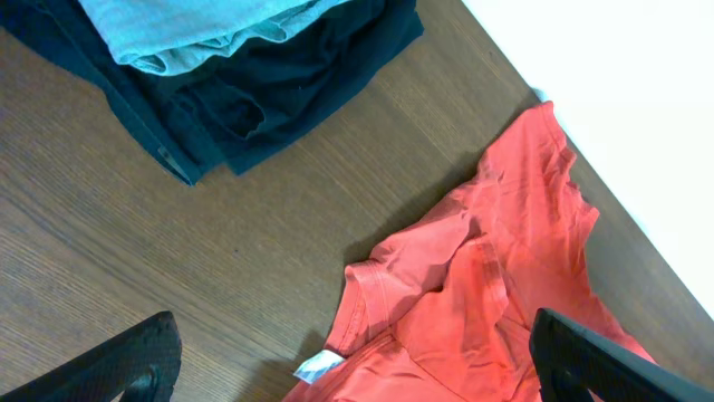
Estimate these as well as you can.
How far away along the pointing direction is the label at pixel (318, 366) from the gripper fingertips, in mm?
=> 150 millimetres.
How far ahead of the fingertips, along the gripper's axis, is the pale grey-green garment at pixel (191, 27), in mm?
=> 180 millimetres.
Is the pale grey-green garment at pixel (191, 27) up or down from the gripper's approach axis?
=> Up.
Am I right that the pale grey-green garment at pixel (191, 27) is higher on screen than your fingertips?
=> Yes.
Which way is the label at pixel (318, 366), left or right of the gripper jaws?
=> Left.
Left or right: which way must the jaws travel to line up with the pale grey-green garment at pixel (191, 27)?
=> Left.
